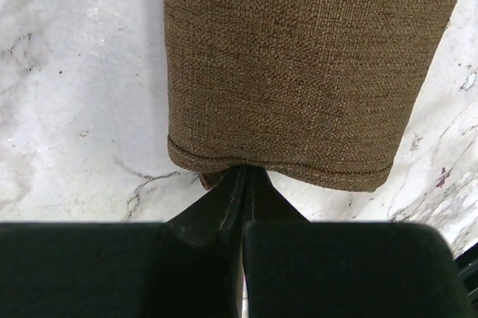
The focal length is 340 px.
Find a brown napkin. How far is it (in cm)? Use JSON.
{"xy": [307, 16], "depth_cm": 9.1}
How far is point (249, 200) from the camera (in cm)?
9.6
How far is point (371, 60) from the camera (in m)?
0.100
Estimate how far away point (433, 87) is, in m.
0.146
